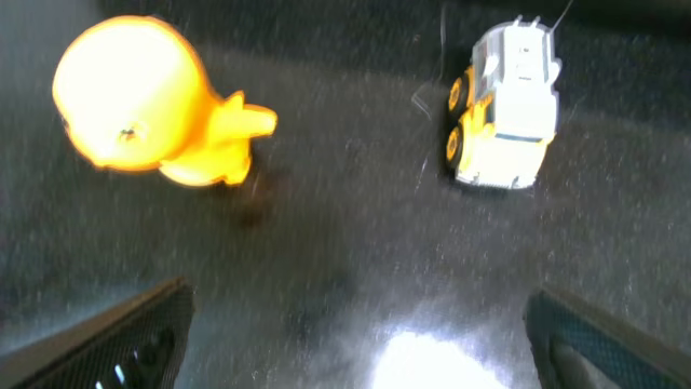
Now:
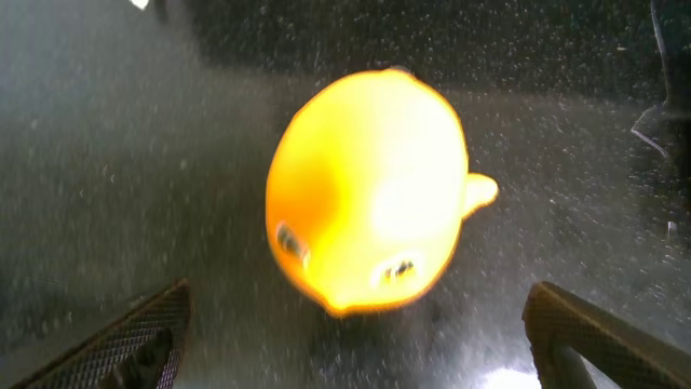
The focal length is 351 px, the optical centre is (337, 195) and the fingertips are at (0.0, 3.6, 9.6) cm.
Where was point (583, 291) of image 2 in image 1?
[357, 209]
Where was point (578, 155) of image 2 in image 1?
[371, 114]
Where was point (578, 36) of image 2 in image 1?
[388, 27]
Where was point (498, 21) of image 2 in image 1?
[331, 11]
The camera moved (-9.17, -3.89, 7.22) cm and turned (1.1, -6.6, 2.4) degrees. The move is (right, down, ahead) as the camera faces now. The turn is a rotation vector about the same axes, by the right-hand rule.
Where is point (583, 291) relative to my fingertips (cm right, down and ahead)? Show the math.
Match in image 1: (357, 209)
Lens distortion: small
Without the rotation = (357, 209) rotated by (-1.1, 6.6, -2.4) degrees = (399, 214)
Parallax in x = 399 - 583 = -184 px
Pixels from centre = 399 - 337 = 62 px
Depth = (focal length · move right - pixels from centre · move ahead) / parallax = (351 · (-9.17) - 62 · 7.22) / (-184) = (-3218.67 - 447.64) / (-184) = -3666.31 / (-184) = 19.9 cm
Right of the camera ≈ 14.1 cm
Down from the camera ≈ 5.5 cm
From the fingertips = (right, down, depth) - fingertips = (14.1, 5.5, 19.9) - (0.0, 3.6, 9.6) = (14.1, 1.9, 10.3) cm
Is that point where the fingertips would close? no
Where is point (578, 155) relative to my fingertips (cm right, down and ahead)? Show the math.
Match in image 1: (371, 114)
Lens distortion: small
Without the rotation = (371, 114) rotated by (-1.1, 6.6, -2.4) degrees = (409, 118)
Parallax in x = 409 - 578 = -169 px
Pixels from centre = 409 - 337 = 72 px
Depth = (focal length · move right - pixels from centre · move ahead) / parallax = (351 · (-9.17) - 72 · 7.22) / (-169) = (-3218.67 - 519.84) / (-169) = -3738.51 / (-169) = 22.1 cm
Right of the camera = (x - centre x) · depth / focal length = (578 - 337) · 22.1 / 351 = 15.2 cm
Down from the camera = (y - centre y) · depth / focal length = (155 - 195) · 22.1 / 351 = -2.5 cm
From the fingertips = (right, down, depth) - fingertips = (15.2, -2.5, 22.1) - (0.0, 3.6, 9.6) = (15.2, -6.1, 12.5) cm
Is that point where the fingertips would close? no
